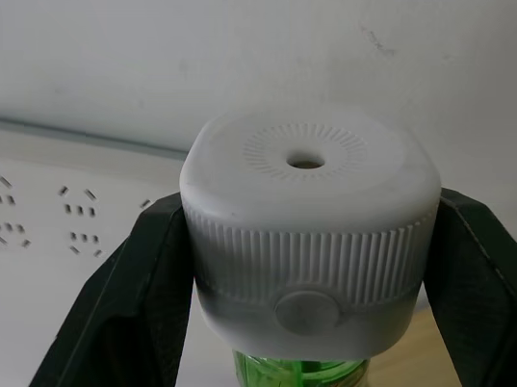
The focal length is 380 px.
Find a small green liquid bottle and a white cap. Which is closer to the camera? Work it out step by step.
Small green liquid bottle: pixel (258, 374), depth ~ 10.1 cm
White cap: pixel (310, 201), depth ~ 6.8 cm
Depths: 6.8 < 10.1
Answer: white cap
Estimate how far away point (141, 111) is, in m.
0.176
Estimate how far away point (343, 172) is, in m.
0.076
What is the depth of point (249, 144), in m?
0.088
